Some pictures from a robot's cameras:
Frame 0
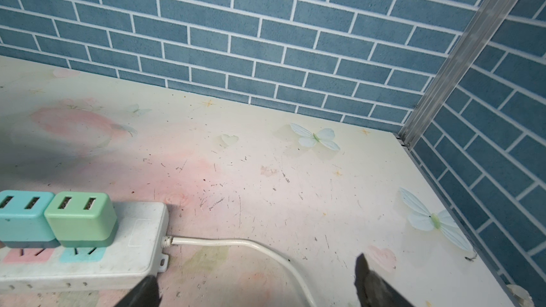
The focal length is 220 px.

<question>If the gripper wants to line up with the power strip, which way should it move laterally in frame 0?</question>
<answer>left</answer>
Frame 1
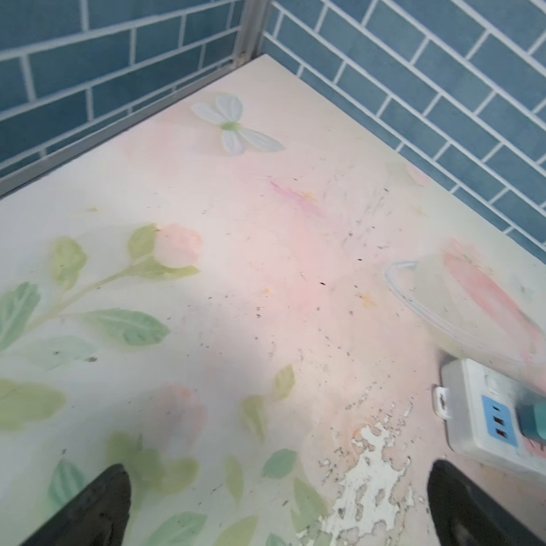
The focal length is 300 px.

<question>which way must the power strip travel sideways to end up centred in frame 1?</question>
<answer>left</answer>
